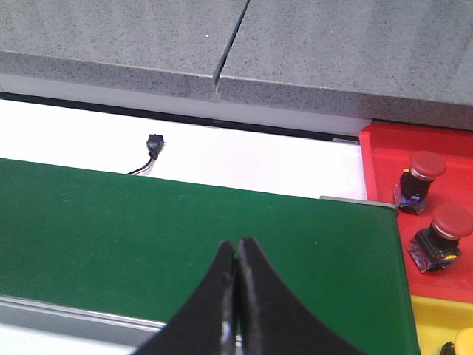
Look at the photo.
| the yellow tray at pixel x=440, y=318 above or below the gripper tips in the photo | Below. |
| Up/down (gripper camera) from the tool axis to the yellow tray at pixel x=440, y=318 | Down. |
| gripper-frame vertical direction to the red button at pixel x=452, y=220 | Down. |
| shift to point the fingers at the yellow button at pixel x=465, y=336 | Right: 21.2 cm, down: 19.5 cm. |
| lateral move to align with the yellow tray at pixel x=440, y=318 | Right: 19.4 cm. |
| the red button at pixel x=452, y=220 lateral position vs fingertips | Right: 20.6 cm. |
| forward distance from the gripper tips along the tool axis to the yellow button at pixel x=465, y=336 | 16.9 cm. |
